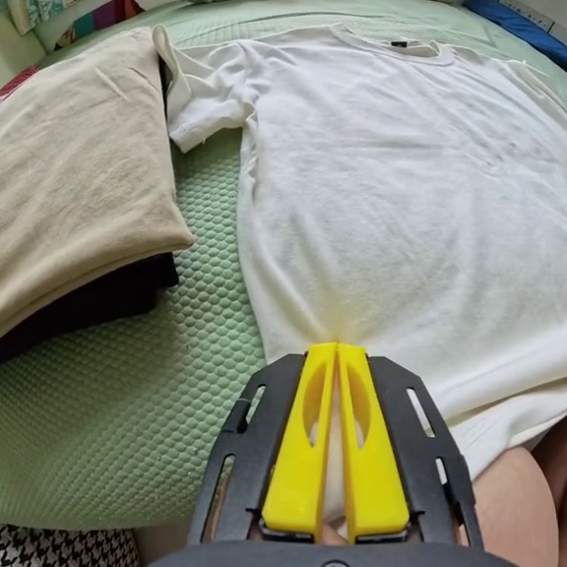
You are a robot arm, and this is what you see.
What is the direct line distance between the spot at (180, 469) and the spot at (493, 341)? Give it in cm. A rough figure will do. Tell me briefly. distance from the spot at (180, 469) to the spot at (493, 341) is roughly 21 cm
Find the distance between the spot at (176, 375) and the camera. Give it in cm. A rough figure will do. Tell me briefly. The z-distance from the camera to the spot at (176, 375) is 15 cm.
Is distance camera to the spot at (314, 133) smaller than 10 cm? no
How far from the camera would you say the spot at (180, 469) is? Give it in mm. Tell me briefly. The estimated depth of the spot at (180, 469) from the camera is 135 mm.
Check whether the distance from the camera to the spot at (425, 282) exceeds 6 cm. yes
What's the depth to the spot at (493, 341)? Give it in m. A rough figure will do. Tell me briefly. The camera sees the spot at (493, 341) at a depth of 0.13 m.
